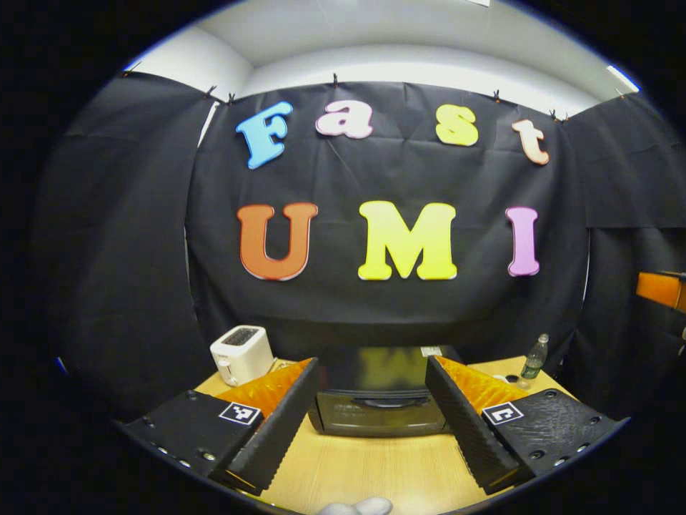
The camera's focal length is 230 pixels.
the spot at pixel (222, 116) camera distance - 27.6 inches.
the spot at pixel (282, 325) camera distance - 29.1 inches.
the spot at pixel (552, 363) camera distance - 23.5 inches.
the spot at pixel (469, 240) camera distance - 25.7 inches.
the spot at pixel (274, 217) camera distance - 28.6 inches.
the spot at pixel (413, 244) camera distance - 26.6 inches.
